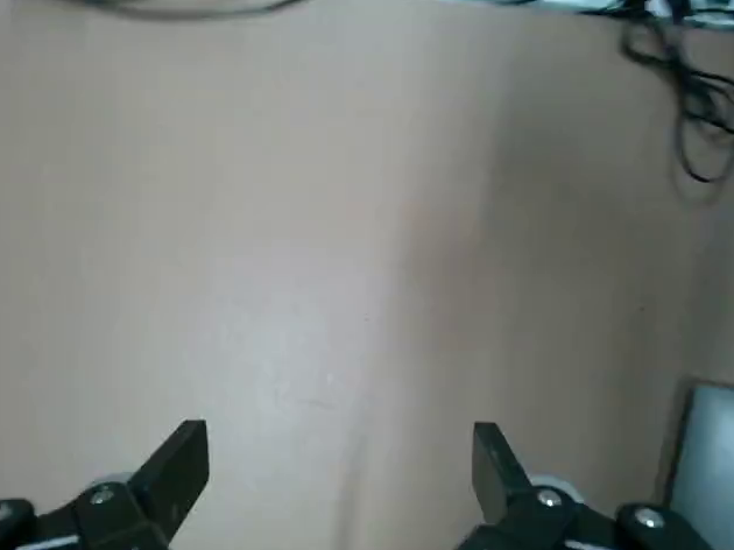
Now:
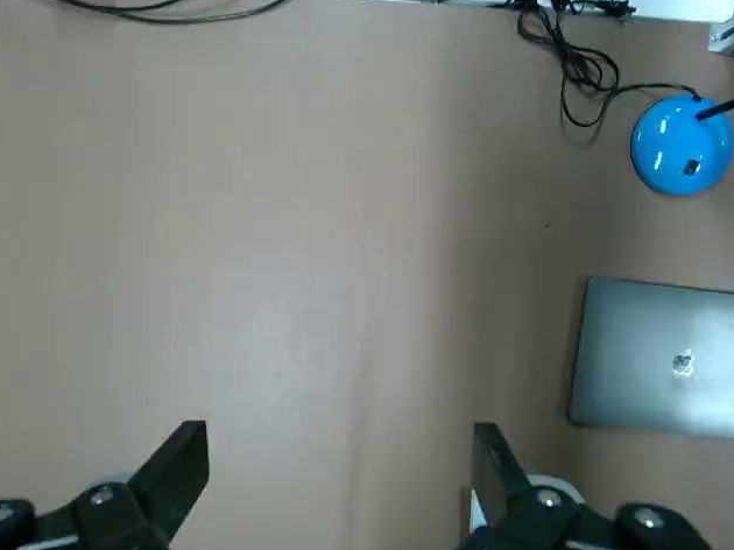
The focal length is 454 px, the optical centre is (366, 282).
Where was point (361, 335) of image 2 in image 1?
[388, 437]
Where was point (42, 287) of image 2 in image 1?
out of view
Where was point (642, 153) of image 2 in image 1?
out of view
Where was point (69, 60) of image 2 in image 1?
[27, 61]
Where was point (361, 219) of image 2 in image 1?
[396, 287]
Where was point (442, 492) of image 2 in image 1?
out of view
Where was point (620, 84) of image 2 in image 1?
out of view
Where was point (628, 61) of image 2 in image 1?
out of view
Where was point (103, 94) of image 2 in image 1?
[69, 109]
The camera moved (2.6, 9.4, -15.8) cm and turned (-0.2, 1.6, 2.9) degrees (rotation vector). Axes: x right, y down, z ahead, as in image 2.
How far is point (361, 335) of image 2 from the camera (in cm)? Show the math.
In image 1: (388, 437)
Lens distortion: small
With the camera's turn undone = (388, 437) rotated by (0.2, -1.6, -2.9) degrees = (383, 434)
Parallax in y = 434 - 335 = 99 px
Pixels from centre = 434 - 282 = 152 px
Depth = (focal length × move down - pixels from centre × move ahead) / parallax = (454 × 9.4 - 152 × (-15.8)) / 99 = (4267.6 - (-2401.6)) / 99 = 6669.2 / 99 = 67.4 cm
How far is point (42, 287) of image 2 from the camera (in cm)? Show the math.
In image 1: out of view, so can't triangulate
Depth by eye ≈ 66.5 cm
